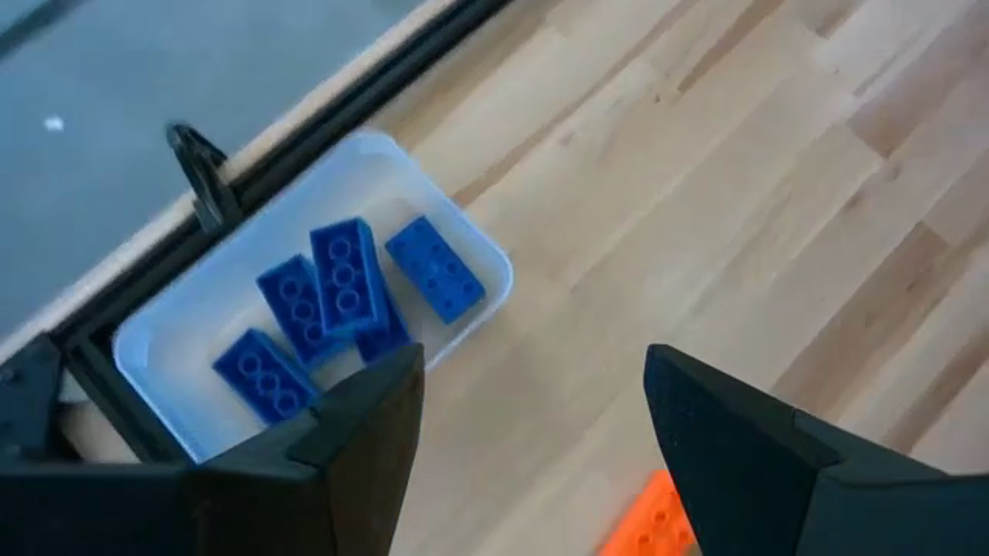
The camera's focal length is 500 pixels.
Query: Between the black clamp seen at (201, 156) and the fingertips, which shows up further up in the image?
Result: The black clamp seen at (201, 156) is further up in the image.
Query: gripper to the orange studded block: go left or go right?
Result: Right, judging by the image.
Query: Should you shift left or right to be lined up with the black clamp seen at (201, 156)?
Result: It's left for the black clamp seen at (201, 156).
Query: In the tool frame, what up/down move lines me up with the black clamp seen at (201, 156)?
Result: It's 22 mm up.
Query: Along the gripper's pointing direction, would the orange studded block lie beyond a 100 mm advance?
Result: yep
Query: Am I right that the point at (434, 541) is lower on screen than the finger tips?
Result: Yep.
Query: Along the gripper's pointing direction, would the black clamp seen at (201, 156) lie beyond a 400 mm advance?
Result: nope
